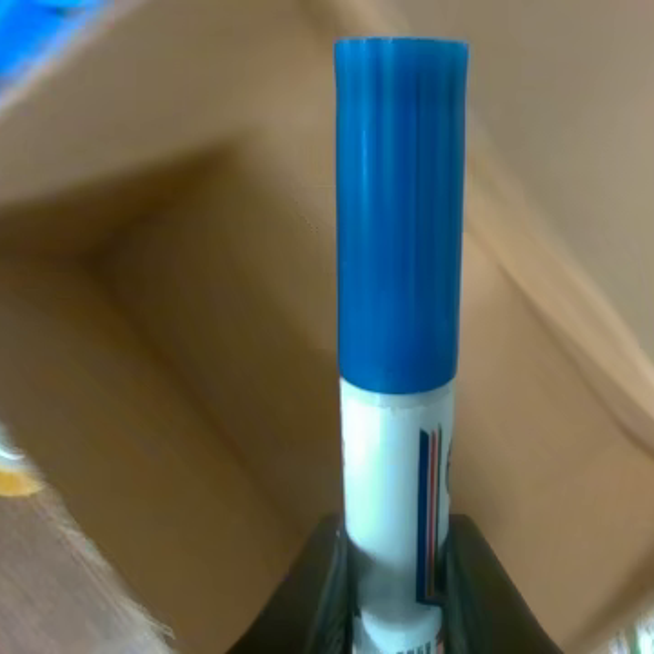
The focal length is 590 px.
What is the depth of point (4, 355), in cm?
15.7
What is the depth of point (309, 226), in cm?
23.3
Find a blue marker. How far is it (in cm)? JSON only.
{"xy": [398, 73], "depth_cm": 6.3}
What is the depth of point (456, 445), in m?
0.236
